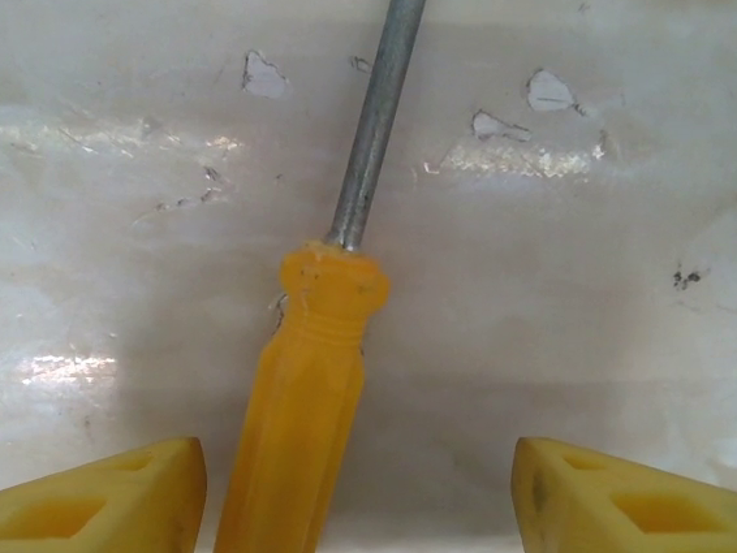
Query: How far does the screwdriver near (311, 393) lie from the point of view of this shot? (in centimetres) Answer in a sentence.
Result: The range from the camera to the screwdriver near (311, 393) is 7.8 centimetres.
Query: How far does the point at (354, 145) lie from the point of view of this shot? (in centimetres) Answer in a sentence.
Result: The range from the camera to the point at (354, 145) is 8.4 centimetres.
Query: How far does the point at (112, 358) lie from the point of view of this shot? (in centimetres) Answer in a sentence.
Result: The range from the camera to the point at (112, 358) is 9.0 centimetres.
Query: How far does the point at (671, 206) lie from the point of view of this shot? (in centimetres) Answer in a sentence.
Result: The range from the camera to the point at (671, 206) is 9.2 centimetres.
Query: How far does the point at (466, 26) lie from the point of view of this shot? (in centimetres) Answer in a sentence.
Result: The range from the camera to the point at (466, 26) is 8.3 centimetres.
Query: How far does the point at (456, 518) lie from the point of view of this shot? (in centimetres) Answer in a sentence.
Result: The range from the camera to the point at (456, 518) is 10.3 centimetres.
